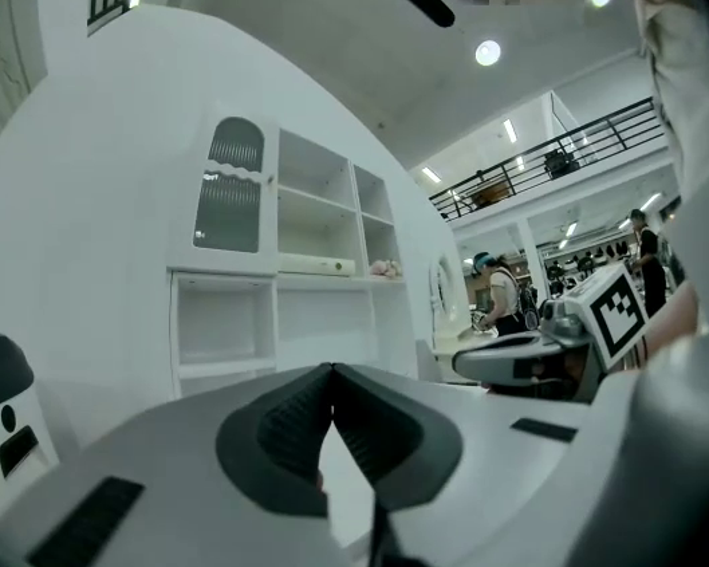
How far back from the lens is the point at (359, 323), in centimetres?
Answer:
109.0 cm
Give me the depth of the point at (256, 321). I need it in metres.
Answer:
0.652 m
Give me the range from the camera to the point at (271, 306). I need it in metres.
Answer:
0.544 m
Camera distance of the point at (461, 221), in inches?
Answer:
149.1 in
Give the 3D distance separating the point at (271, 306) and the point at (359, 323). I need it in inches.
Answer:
24.6 in
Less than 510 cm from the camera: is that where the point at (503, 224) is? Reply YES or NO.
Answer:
YES
